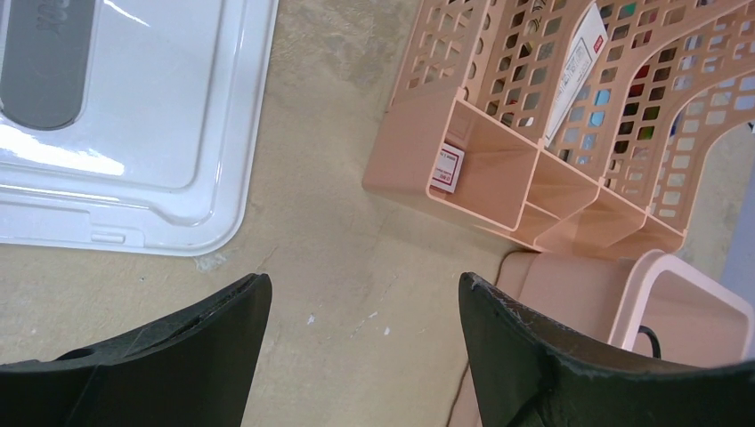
Question: Which way should the gripper move sideways to bump into the white lid, left or right, from the camera's view?
Answer: left

Question: Would a rightward sideways sweep of the gripper, in the camera's view, be the direction that could clip the white lid?
Answer: no

